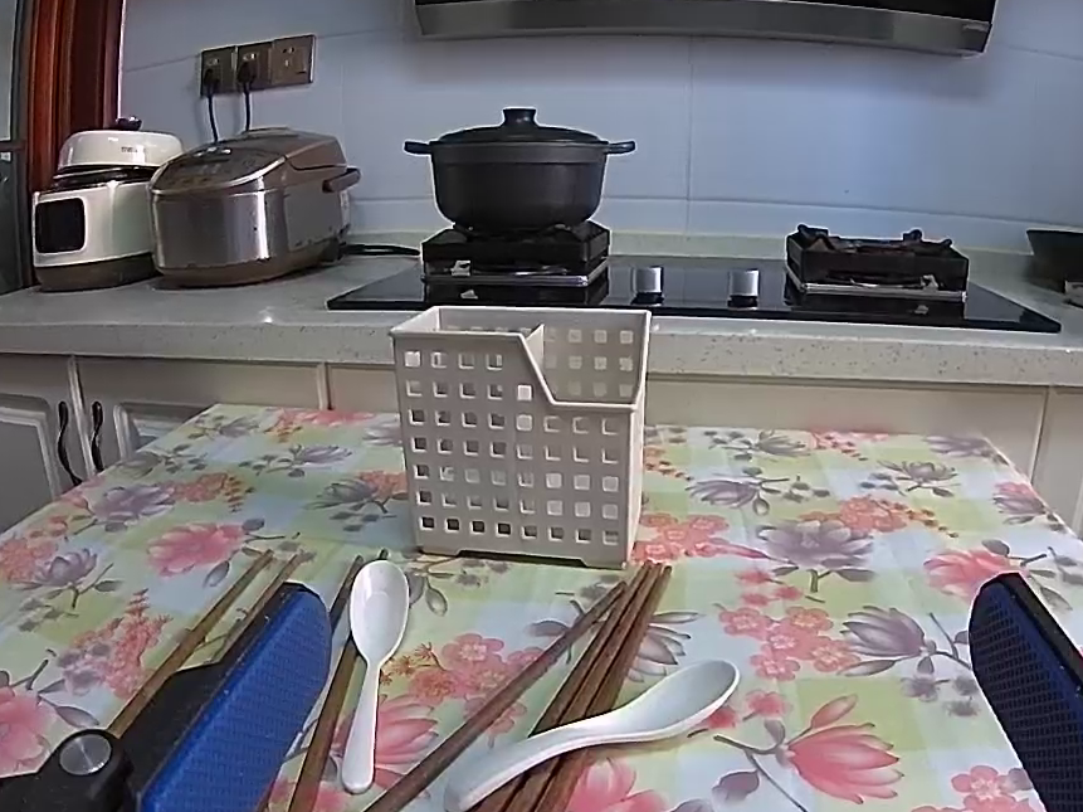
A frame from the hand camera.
Prompt: How broad is the white perforated utensil holder near 525,417, in cm? Just the number.
Response: 14.9

Prompt: Depth to the floral table near 837,549, please. Measure in cm. Just the number.
Response: 50.2

Prompt: What's the depth of the white perforated utensil holder near 525,417 in this frame, in cm? Just the number.
Response: 45.4

